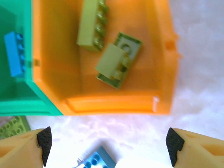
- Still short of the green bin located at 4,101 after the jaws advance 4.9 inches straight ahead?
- nope
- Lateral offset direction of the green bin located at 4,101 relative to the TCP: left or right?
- left
